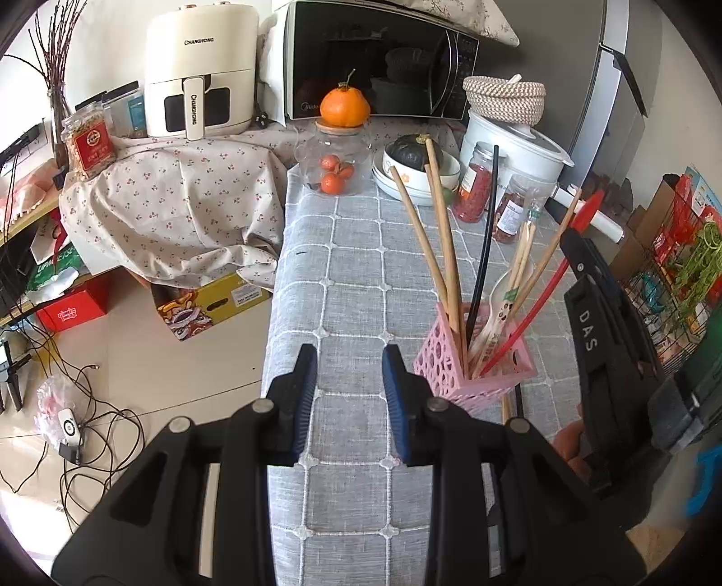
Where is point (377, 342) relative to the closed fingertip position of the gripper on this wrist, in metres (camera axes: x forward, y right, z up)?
(0.169, 0.032, -0.030)

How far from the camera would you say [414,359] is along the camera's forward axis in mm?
288

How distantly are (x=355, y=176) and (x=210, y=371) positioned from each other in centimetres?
53.3

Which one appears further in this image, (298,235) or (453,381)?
(298,235)

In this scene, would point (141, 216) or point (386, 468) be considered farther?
point (141, 216)

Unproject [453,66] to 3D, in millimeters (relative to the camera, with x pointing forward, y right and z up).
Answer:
(447, 236, 488)

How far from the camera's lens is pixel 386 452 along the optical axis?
0.219 m

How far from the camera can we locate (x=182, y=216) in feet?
1.486

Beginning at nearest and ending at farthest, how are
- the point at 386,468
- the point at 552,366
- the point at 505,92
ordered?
the point at 386,468
the point at 552,366
the point at 505,92

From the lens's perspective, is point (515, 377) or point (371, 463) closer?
point (515, 377)

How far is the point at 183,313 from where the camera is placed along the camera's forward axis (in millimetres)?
539

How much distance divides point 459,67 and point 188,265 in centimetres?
75.0

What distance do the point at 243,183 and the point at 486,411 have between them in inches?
20.96

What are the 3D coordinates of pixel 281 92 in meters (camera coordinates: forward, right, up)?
(0.408, -0.123, 0.350)

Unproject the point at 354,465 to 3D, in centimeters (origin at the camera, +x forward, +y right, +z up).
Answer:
(20.8, 0.5, -16.2)

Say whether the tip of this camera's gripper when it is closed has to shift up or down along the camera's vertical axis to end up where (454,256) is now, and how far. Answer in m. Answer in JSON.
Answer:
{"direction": "up", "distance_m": 0.054}

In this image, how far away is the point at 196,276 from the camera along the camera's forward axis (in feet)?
1.790

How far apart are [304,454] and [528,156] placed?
21.15 inches

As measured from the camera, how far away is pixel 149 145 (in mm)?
382

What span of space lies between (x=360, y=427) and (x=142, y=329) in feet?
2.205

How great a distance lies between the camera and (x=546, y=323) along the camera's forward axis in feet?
1.093

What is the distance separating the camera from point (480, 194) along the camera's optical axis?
16.76 inches

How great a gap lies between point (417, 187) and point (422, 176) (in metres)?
0.023

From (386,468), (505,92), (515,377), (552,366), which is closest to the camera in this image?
(515,377)

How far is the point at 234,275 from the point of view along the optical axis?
1.908 feet

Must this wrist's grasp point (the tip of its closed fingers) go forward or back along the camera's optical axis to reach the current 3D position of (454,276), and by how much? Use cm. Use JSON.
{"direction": "forward", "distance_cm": 5.6}

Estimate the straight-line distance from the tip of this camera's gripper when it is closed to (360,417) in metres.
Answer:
0.144
